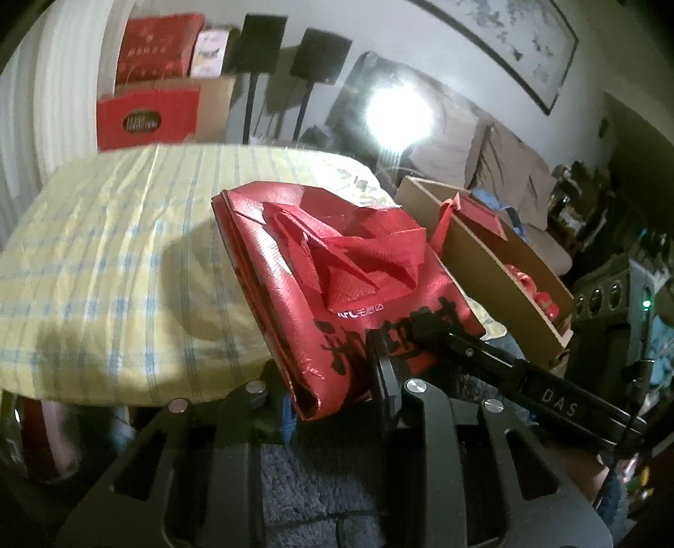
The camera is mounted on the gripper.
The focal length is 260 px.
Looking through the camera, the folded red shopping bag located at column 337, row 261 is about 0.138 meters away.
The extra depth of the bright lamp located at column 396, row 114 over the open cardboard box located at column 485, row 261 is 0.320 meters.
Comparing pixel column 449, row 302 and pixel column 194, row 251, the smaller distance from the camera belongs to pixel column 449, row 302.
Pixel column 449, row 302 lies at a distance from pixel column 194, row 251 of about 0.214 meters.
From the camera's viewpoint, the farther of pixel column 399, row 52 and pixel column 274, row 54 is pixel column 399, row 52.
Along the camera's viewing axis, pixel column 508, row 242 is 0.477 meters out.
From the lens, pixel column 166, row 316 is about 0.161 meters away.
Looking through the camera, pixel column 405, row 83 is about 0.821 meters away.
